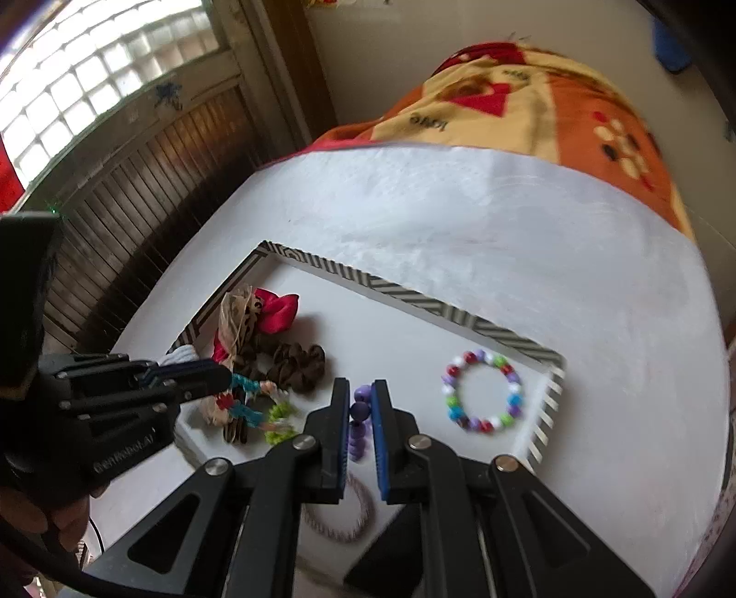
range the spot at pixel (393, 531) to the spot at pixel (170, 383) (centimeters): 16.2
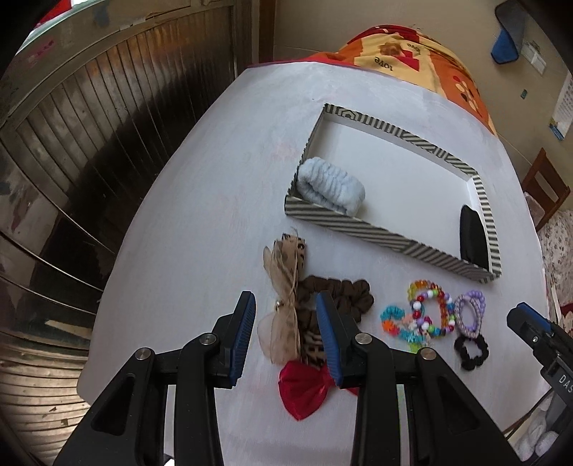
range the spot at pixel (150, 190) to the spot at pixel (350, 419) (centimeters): 36.5
